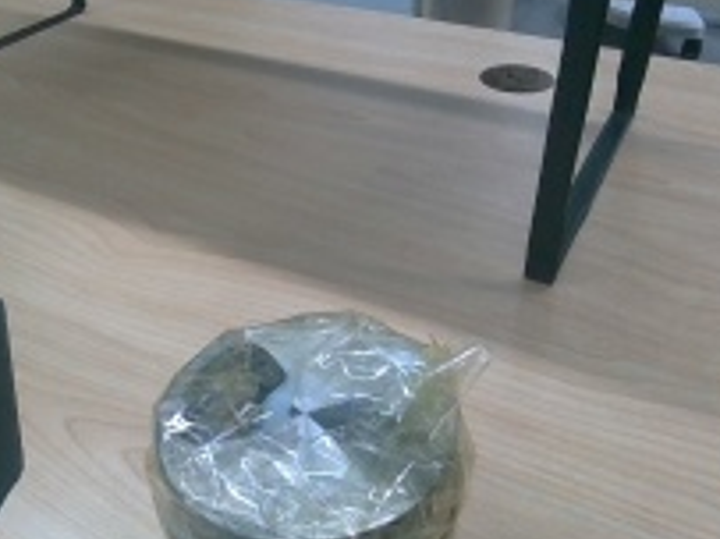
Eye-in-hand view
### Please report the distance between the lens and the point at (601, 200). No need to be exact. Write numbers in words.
Four hundred forty-seven millimetres.

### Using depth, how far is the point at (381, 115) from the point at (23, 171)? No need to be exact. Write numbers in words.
Two hundred forty-five millimetres.

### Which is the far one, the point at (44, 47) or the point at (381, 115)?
The point at (44, 47).

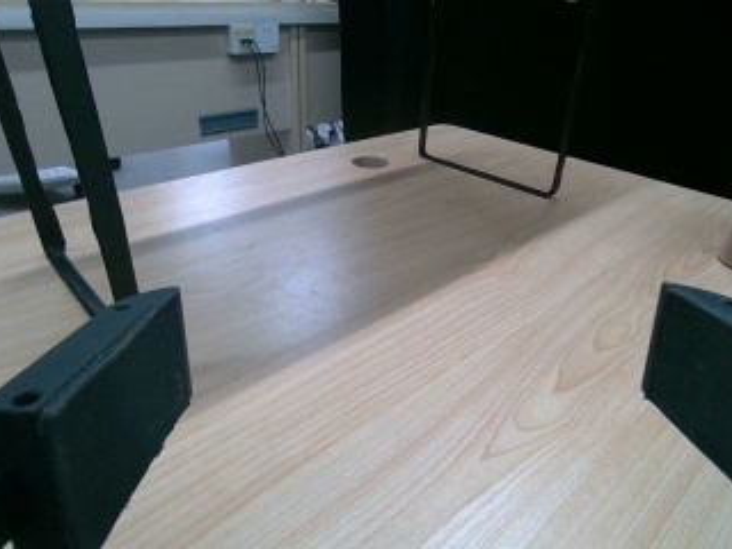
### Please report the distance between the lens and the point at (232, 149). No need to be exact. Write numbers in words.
One thousand nine hundred thirty-one millimetres.

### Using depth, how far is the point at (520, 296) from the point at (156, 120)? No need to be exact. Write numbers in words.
One thousand five hundred twenty-two millimetres.

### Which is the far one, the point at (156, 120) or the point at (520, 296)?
The point at (156, 120).

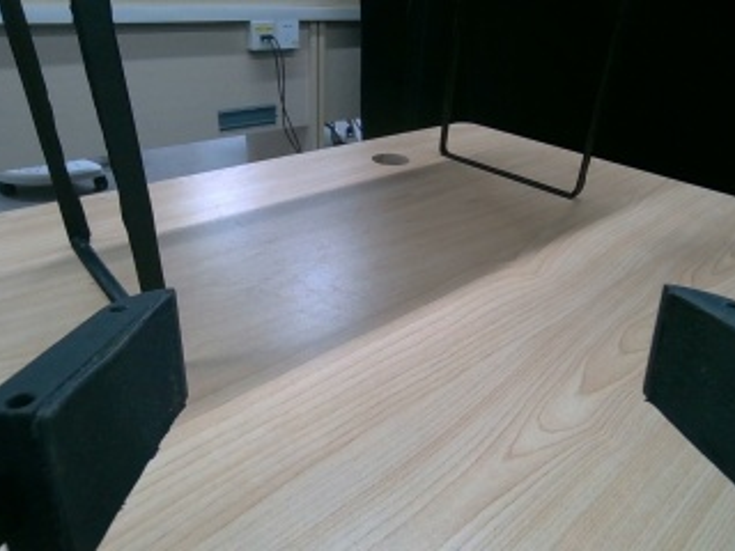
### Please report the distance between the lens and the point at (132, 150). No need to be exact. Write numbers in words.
Two hundred fifty-one millimetres.

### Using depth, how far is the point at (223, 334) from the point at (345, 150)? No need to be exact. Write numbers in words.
Four hundred seventy millimetres.

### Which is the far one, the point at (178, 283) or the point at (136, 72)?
The point at (136, 72).

